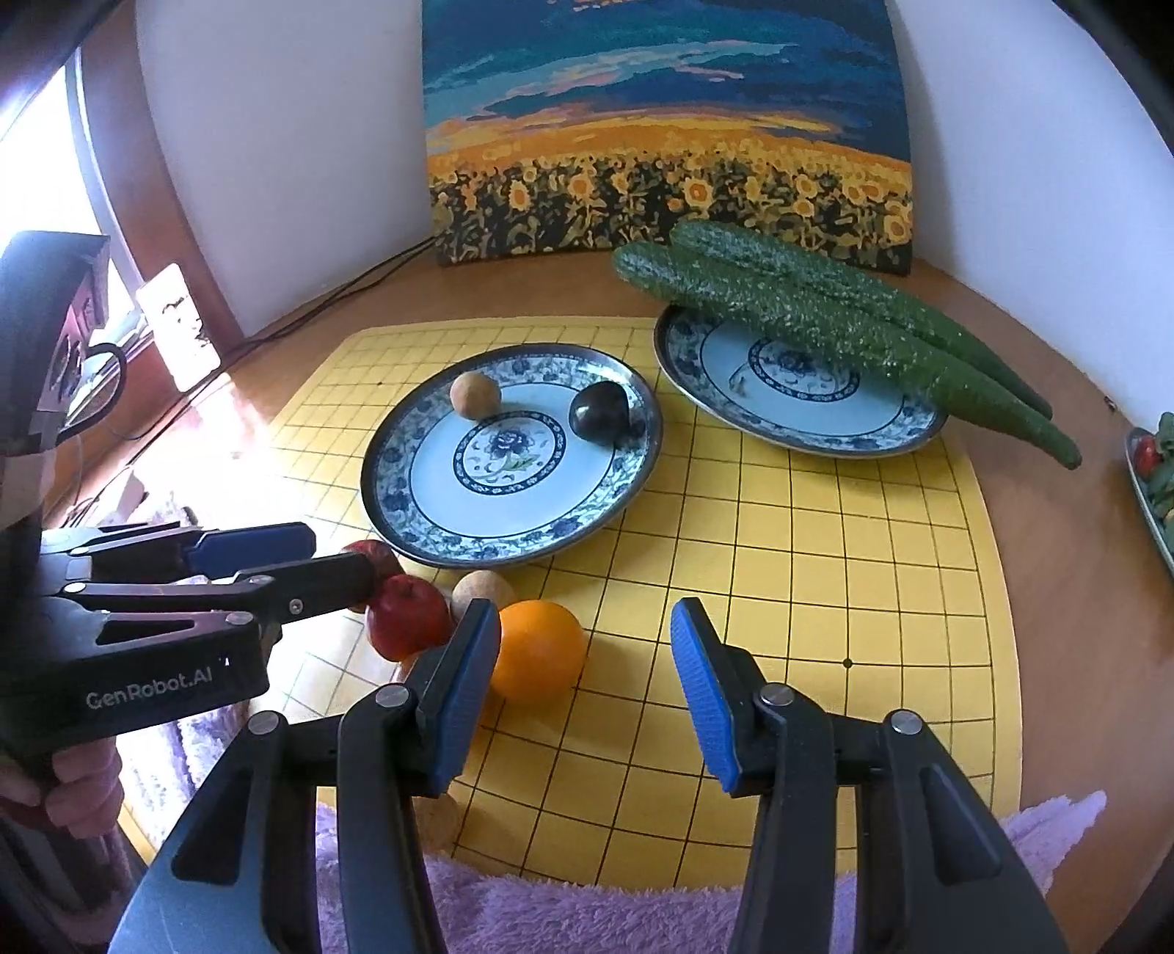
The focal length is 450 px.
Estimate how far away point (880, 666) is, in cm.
13.0
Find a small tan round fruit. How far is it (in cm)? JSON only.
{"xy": [475, 395], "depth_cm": 21.8}
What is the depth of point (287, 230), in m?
0.39
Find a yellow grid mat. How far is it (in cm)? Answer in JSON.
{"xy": [808, 588], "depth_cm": 15.6}
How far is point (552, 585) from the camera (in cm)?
17.2
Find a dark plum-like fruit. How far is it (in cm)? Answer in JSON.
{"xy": [600, 413], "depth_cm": 19.6}
